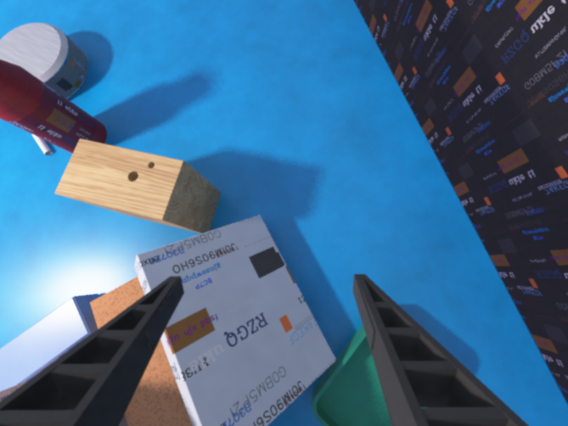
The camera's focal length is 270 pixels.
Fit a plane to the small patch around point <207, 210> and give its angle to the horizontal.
90°
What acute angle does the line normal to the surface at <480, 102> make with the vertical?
90°
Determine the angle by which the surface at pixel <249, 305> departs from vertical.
52°
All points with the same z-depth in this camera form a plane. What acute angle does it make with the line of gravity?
77°
